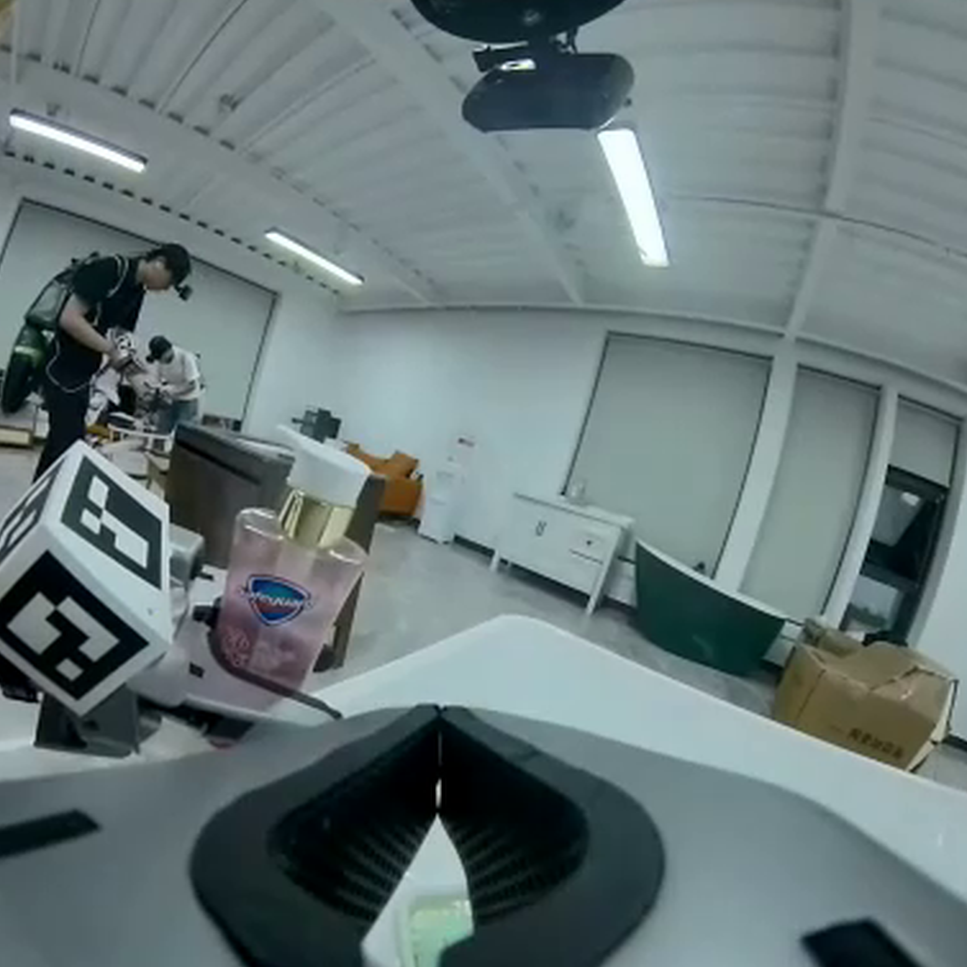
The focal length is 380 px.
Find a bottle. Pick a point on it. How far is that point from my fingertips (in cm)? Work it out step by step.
Where the fingertips would meet: pixel (425, 705), depth ≈ 10.7 cm
Bottle: pixel (296, 565), depth ≈ 17.4 cm
Forward = object depth - fingertip depth = 17.4 - 10.7 = 6.7 cm
Right of the fingertips ≈ -6.5 cm
Down from the fingertips ≈ -3.3 cm
Total distance = √(forward² + right² + down²) = √(6.7² + (-6.5)² + (-3.3)²) = 9.9 cm
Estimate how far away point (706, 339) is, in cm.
277.9
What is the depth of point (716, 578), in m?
2.77
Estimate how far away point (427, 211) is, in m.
2.62
